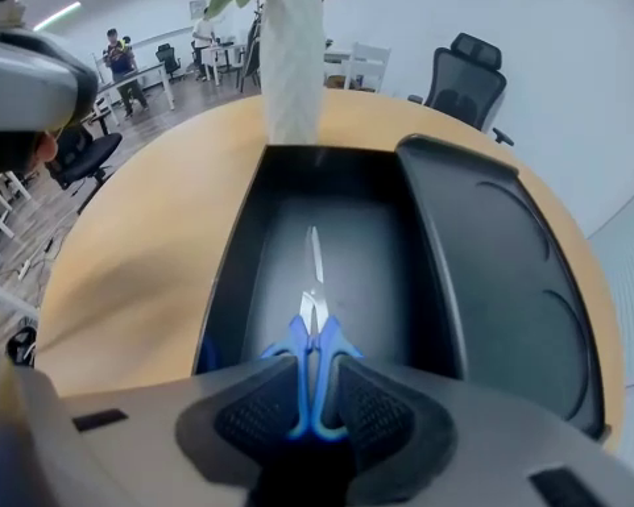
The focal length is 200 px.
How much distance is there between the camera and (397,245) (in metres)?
0.16

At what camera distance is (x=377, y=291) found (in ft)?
0.49

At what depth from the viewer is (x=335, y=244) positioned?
0.554 feet

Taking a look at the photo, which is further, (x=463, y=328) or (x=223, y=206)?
(x=223, y=206)

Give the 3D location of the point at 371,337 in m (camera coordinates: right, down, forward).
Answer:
(0.039, 0.061, 0.135)

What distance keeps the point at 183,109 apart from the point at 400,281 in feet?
11.78

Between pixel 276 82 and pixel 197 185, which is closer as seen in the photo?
pixel 276 82

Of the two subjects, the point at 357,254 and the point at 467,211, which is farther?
the point at 357,254

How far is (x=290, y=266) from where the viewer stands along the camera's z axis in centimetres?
15.8

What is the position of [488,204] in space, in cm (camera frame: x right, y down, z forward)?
(12.8, -3.7, 12.0)

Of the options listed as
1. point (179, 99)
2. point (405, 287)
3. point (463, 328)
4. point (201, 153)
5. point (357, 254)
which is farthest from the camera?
point (179, 99)

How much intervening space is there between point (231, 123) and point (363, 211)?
0.30m

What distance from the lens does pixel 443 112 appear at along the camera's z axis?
3.527 feet

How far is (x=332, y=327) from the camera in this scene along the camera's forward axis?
11.5 cm

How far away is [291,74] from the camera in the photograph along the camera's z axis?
0.506 ft

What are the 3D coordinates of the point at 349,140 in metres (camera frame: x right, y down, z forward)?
(0.050, -0.172, 0.277)

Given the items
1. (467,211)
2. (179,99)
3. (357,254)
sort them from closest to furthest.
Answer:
(467,211)
(357,254)
(179,99)

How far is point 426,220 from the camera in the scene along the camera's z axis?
0.11 meters

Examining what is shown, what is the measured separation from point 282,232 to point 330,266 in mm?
52

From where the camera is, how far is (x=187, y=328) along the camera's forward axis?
12.5cm

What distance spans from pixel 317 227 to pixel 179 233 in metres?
0.13

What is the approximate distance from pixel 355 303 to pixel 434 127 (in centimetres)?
45.3

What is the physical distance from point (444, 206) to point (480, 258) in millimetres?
40
